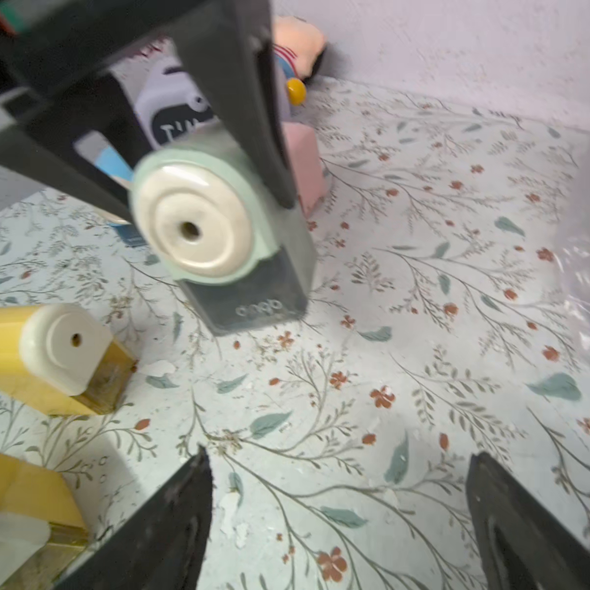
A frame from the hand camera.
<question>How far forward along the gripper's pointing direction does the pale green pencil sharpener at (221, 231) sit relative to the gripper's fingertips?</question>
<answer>Roughly 6.4 cm ahead of the tips.</answer>
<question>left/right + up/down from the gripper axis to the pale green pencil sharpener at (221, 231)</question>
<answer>Move 4.9 cm to the left and 4.8 cm up.</answer>
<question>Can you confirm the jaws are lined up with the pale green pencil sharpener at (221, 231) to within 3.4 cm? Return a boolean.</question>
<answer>False</answer>
